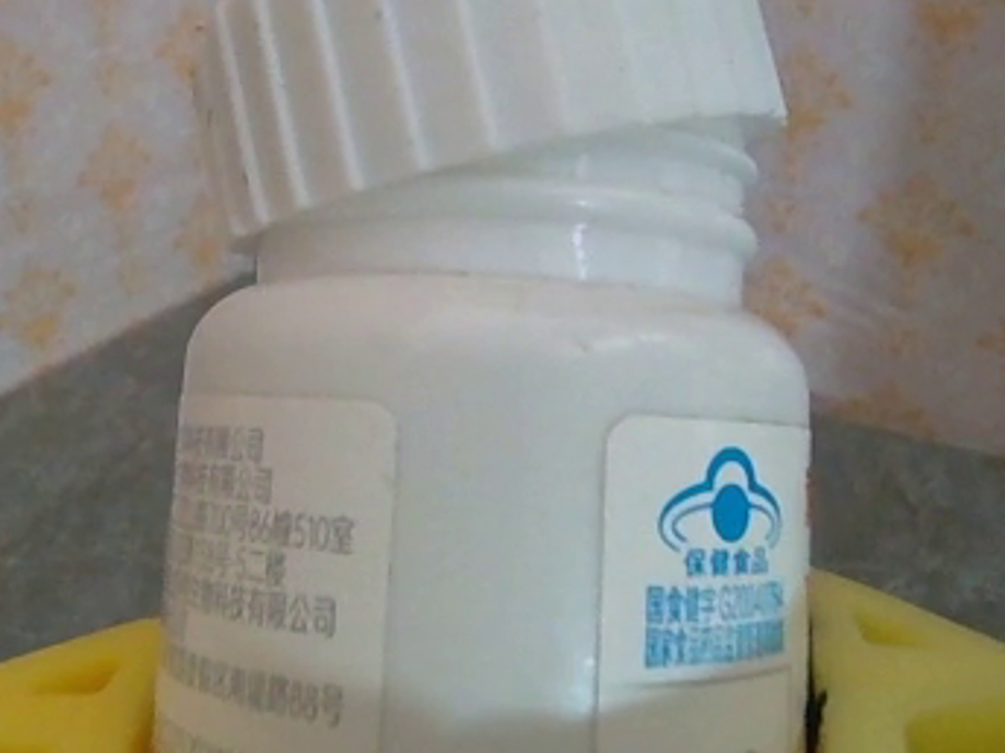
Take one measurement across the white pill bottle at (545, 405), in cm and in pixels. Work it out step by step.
True span ~ 3.9 cm
Opposite edges: (182, 405), (807, 405)
Apparent span = 807 - 182 = 625 px
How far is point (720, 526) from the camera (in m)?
0.064
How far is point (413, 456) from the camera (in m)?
0.061
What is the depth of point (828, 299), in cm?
65.5
